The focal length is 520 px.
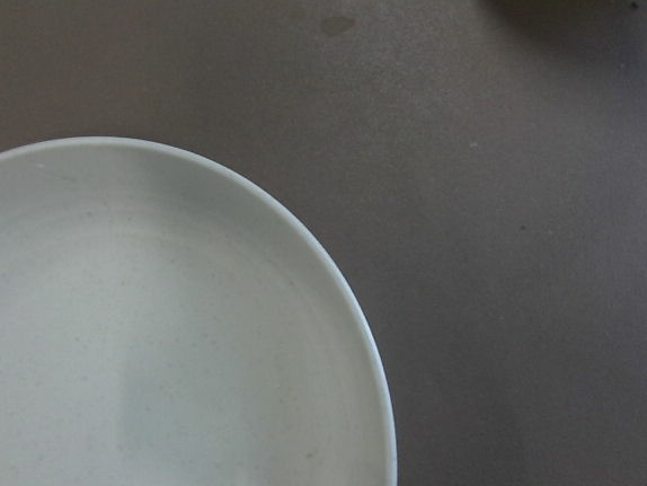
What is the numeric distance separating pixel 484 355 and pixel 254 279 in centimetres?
8.3

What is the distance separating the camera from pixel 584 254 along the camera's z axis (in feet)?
0.581

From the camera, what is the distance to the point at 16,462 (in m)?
0.181

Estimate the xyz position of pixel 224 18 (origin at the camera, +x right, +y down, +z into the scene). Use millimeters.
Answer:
(-40, -90, 209)

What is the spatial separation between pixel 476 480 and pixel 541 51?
15.3 centimetres

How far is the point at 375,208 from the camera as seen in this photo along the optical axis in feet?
0.615

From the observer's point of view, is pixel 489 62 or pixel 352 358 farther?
pixel 489 62

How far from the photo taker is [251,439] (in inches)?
6.85

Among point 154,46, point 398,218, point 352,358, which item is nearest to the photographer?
point 352,358

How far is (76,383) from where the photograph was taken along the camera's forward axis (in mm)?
185

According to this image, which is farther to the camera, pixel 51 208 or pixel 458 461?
pixel 51 208

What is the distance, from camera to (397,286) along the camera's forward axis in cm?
18.1

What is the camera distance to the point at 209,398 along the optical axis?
0.178 meters

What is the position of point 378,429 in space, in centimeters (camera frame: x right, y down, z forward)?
(1.6, 5.6, 15.6)

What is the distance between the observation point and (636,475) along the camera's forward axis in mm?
162

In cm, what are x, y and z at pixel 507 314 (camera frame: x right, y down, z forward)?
(6.2, 2.4, 17.6)

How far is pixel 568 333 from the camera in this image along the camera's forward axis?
173 mm

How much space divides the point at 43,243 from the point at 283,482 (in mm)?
121

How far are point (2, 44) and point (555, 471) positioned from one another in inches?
10.42

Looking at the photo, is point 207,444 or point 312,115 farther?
point 312,115

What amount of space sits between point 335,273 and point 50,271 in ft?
0.353

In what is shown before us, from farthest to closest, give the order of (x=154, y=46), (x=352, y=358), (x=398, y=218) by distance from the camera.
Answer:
(x=154, y=46)
(x=398, y=218)
(x=352, y=358)

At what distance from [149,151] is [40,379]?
90mm
